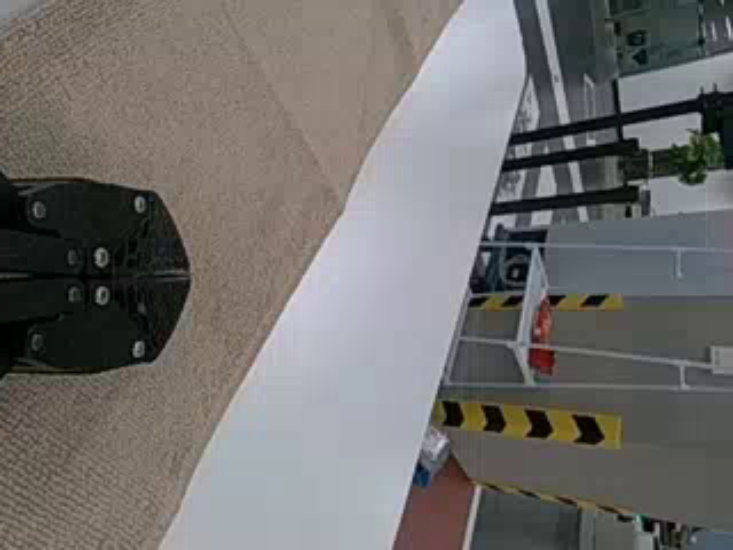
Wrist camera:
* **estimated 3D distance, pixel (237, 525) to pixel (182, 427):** 7.0 cm
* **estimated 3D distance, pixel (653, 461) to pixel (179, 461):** 219.9 cm
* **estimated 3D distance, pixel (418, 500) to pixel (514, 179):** 252.3 cm
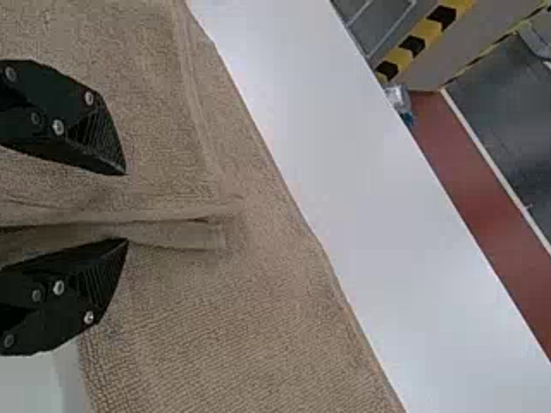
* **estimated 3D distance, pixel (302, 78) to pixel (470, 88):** 349.1 cm
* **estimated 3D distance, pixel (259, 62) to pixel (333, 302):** 24.0 cm
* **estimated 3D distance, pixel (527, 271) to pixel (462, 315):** 235.1 cm
